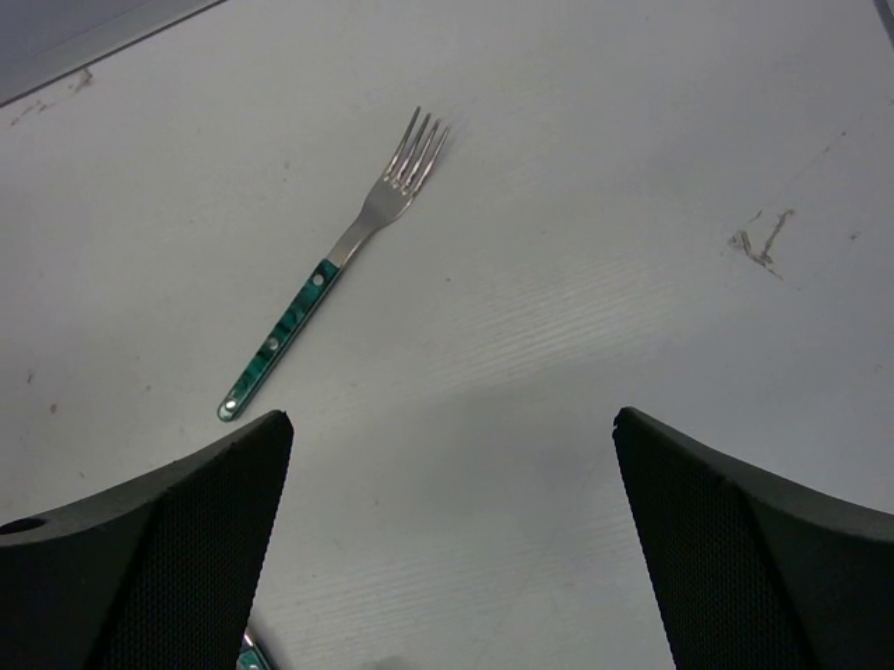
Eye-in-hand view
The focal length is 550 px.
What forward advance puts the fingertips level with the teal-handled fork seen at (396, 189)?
around 192 mm

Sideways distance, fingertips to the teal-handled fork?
left by 35 mm

